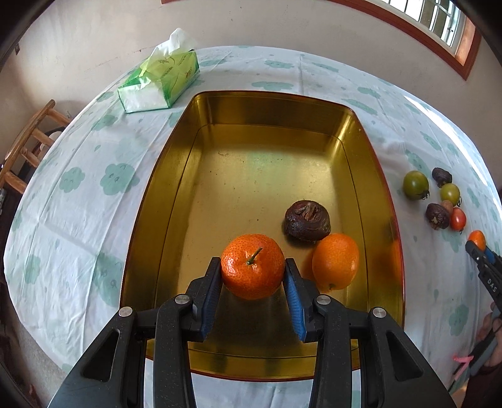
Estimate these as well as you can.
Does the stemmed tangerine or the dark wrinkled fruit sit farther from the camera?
the dark wrinkled fruit

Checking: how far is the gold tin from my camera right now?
0.117 metres

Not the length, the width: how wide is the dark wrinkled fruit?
0.037 metres

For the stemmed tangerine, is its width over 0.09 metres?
no

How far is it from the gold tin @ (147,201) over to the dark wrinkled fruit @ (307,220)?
0.115 metres

